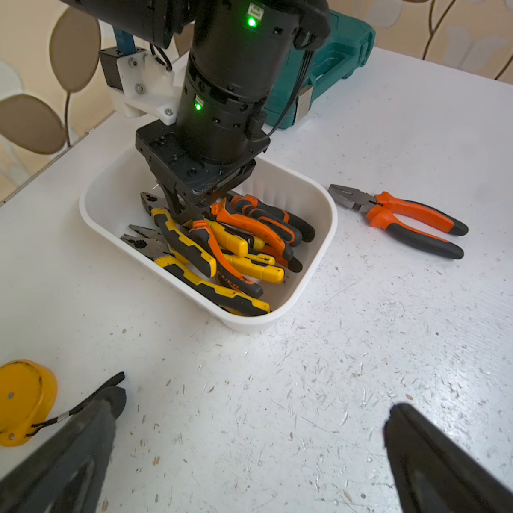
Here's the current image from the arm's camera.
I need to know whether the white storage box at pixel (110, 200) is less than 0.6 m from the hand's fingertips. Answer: yep
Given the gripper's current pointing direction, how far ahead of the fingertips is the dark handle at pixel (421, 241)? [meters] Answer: about 0.227 m
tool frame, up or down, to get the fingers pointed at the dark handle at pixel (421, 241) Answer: down
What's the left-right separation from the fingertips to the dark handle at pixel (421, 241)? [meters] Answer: 0.189 m right
